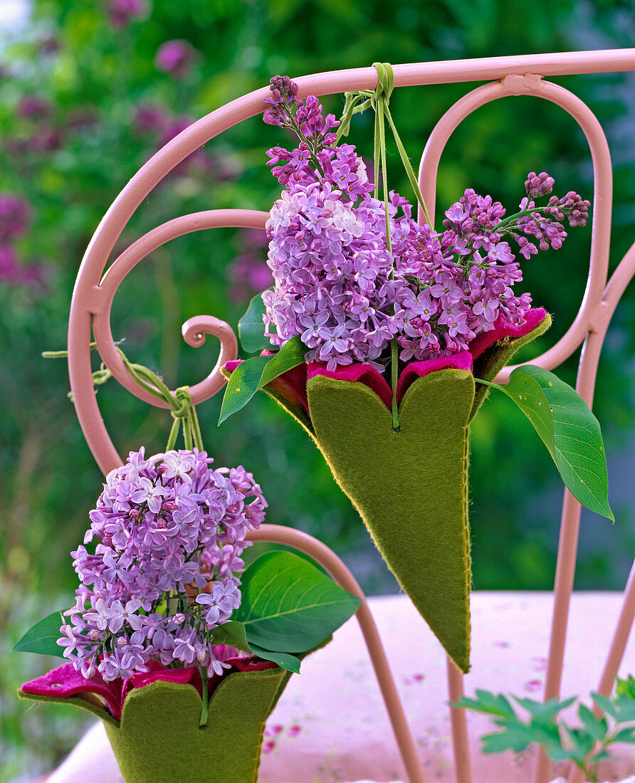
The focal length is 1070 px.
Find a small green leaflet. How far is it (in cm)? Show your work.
Pixel: (564, 433)
Edge pixels: (524, 366), (613, 519)
Size in pixels = sqrt((613 - 524)^2 + (519 - 366)^2) = 177 px
True size ≈ 8.8 cm
Distance = focal length * true size / size in pixels = 1070 * 8.8 / 177 = 53.2 cm
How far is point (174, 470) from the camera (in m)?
0.541
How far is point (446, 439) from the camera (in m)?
0.535
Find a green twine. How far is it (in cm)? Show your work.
Pixel: (379, 159)
Edge pixels: (376, 62), (398, 429)
Size in pixels = sqrt((398 - 376)^2 + (429 - 62)^2) = 368 px
True size ≈ 19.0 cm
Distance = focal length * true size / size in pixels = 1070 * 19.0 / 368 = 55.2 cm
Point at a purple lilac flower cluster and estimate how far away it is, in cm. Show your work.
Pixel: (377, 276)
Edge pixels: (269, 220), (530, 297)
Size in pixels = sqrt((530 - 269)^2 + (297 - 220)^2) = 272 px
True size ≈ 12.9 cm
Distance = focal length * true size / size in pixels = 1070 * 12.9 / 272 = 50.7 cm
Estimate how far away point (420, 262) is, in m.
0.506
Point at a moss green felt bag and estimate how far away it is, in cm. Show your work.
Pixel: (413, 477)
Edge pixels: (413, 383), (460, 668)
Size in pixels = sqrt((460 - 413)^2 + (668 - 383)^2) = 289 px
True size ≈ 14.6 cm
Distance = focal length * true size / size in pixels = 1070 * 14.6 / 289 = 54.1 cm
